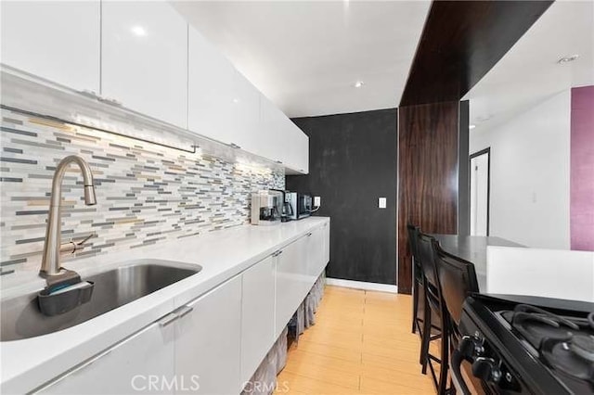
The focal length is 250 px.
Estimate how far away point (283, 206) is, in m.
2.830
